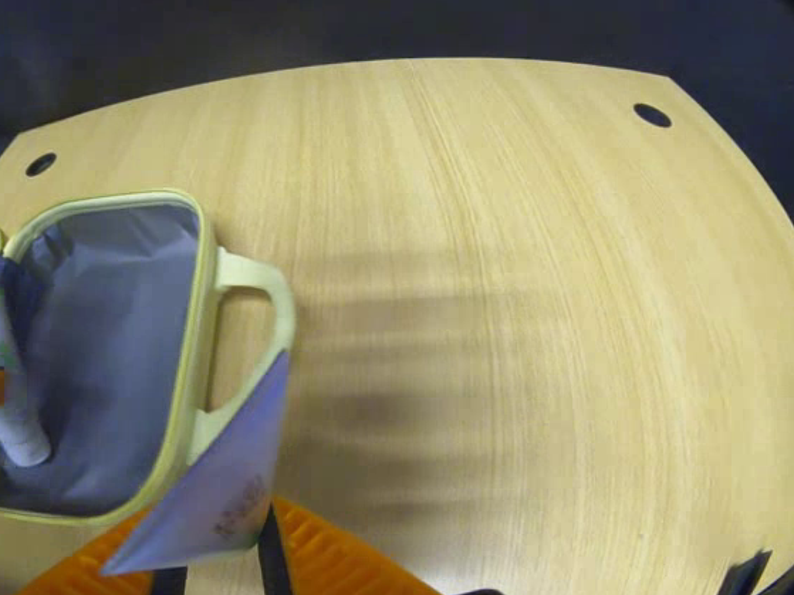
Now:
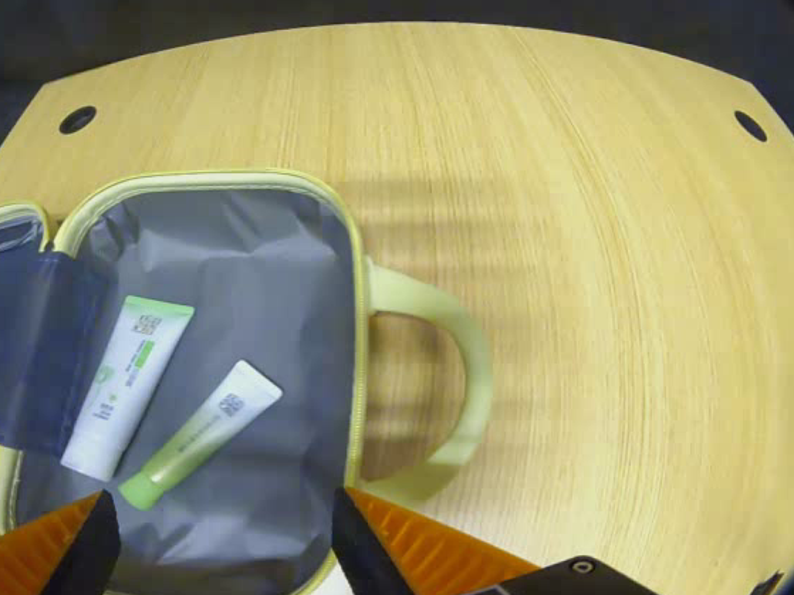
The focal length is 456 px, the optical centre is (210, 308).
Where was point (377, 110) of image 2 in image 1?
[272, 143]
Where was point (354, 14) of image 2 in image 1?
[267, 63]
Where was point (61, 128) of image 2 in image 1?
[27, 172]
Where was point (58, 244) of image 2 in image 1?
[6, 252]
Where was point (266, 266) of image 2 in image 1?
[158, 265]
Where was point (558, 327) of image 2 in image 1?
[407, 303]
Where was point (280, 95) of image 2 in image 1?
[198, 138]
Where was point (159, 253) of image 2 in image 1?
[86, 262]
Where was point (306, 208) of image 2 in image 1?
[184, 218]
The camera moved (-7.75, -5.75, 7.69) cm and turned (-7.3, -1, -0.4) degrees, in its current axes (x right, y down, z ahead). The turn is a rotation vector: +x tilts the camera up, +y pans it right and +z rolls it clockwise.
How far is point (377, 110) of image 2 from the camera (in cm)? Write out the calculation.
Match in image 1: (272, 143)
Lens distortion: too large to triangulate
Depth ≈ 37.1 cm
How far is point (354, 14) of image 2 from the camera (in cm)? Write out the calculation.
Match in image 1: (267, 63)
Lens distortion: too large to triangulate
Depth ≈ 40.6 cm
